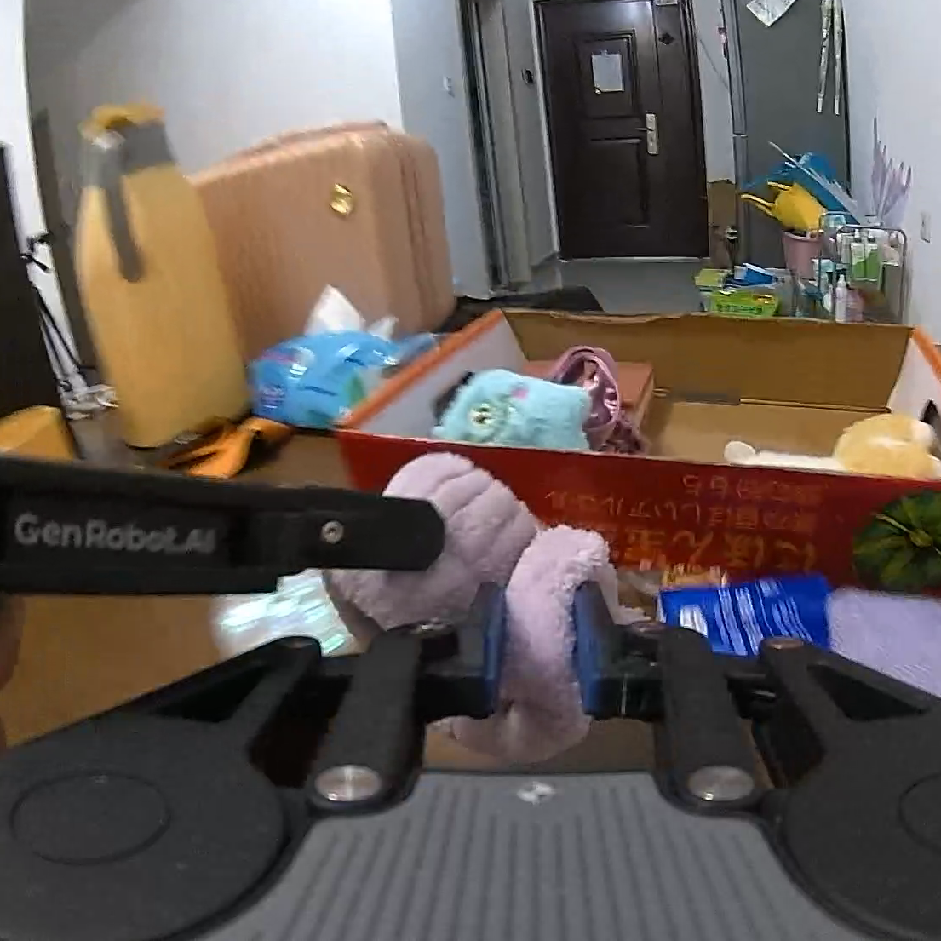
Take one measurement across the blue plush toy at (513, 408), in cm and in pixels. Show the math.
Actual size ≈ 7.8 cm
Endpoints: (450, 404), (588, 414)
Size in pixels = sqrt((588 - 450)^2 + (414 - 404)^2) = 138 px
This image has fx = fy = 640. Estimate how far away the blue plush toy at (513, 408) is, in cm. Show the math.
Distance from the camera = focal length * actual size / size in pixels = 640 * 7.8 / 138 = 36.2 cm
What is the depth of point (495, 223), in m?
3.741
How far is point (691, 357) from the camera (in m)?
0.463
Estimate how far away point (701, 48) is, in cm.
377.0
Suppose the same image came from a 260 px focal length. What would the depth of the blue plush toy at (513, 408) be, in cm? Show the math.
Distance from the camera = focal length * actual size / size in pixels = 260 * 7.8 / 138 = 14.7 cm
